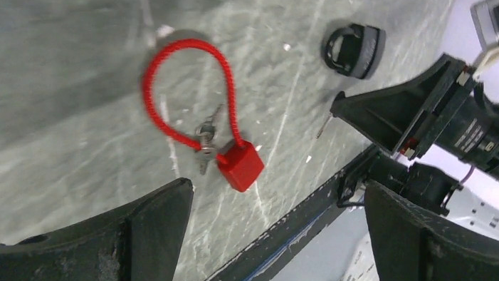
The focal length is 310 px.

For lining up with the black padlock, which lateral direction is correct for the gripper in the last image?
Right
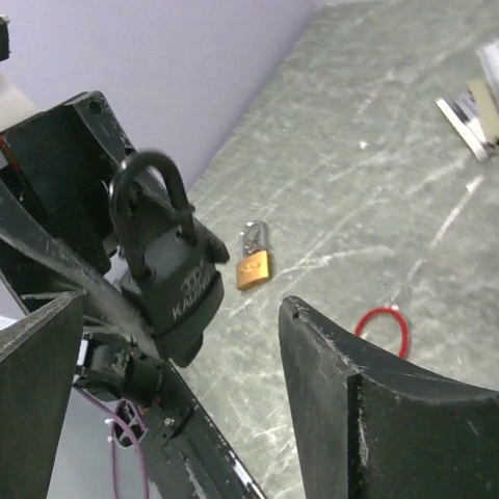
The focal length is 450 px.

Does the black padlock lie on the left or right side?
Left
